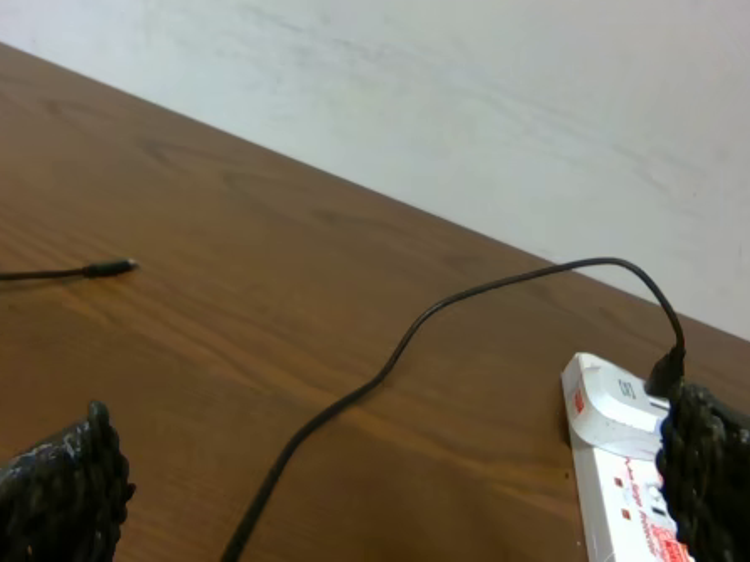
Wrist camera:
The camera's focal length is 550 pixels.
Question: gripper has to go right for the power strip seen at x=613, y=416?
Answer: Yep

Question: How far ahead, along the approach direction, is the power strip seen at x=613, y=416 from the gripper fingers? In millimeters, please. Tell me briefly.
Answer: Around 183 mm forward.

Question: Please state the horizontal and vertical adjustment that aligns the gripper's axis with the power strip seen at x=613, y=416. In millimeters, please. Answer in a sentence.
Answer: Move the gripper 138 mm right and 149 mm down.

